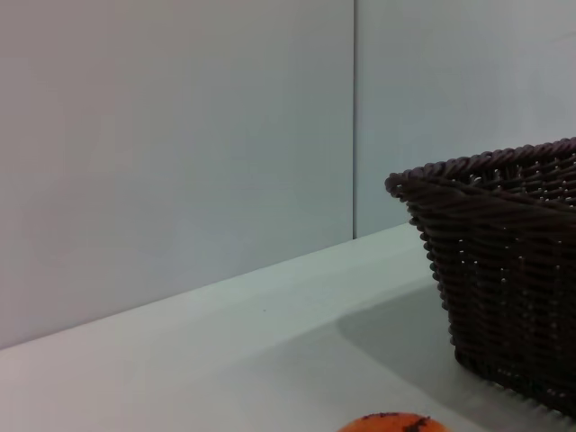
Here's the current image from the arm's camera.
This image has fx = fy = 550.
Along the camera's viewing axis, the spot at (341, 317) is 52.1cm out.
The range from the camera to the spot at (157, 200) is 52.9cm.
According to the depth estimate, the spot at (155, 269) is 55.0cm from the camera.
